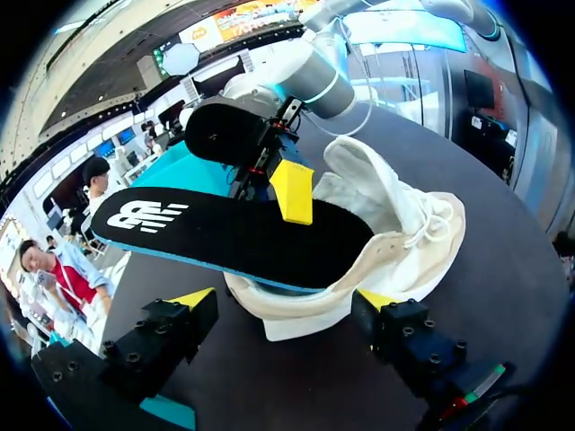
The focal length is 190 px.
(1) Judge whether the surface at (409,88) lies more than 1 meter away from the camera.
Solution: yes
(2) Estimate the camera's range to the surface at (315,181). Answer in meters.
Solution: approx. 0.380 meters
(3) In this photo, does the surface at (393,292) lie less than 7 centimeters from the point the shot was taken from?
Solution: no
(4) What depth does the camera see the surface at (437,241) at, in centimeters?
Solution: approx. 13.5 centimeters
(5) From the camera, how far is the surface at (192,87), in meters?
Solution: approx. 4.991 meters
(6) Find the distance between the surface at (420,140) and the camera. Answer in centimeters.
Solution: approx. 39.4 centimeters
